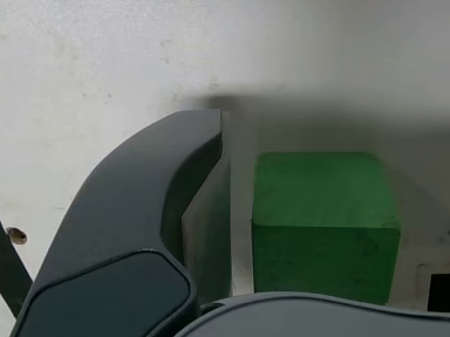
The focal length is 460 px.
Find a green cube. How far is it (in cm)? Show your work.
Pixel: (325, 207)
Opposite edges: (253, 228), (399, 228)
Size in pixels = 399 - 253 = 146 px
Physical size ≈ 3.6 cm
Distance from the camera = focal length * physical size / size in pixels = 460 * 3.6 / 146 = 11.3 cm
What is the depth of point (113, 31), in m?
0.14
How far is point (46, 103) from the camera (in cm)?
15.3
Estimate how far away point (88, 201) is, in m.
0.09
